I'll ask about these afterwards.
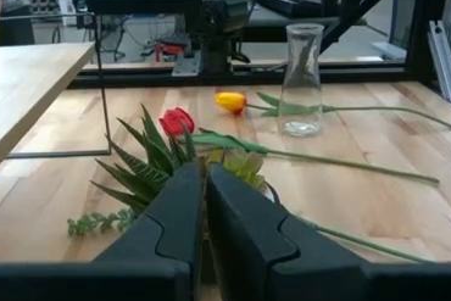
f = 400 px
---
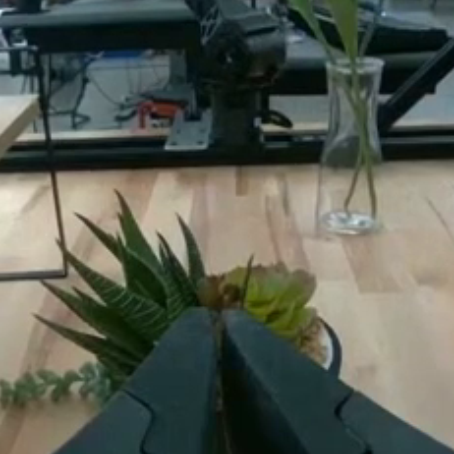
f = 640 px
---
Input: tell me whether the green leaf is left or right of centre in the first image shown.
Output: Left
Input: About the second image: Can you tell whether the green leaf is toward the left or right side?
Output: Right
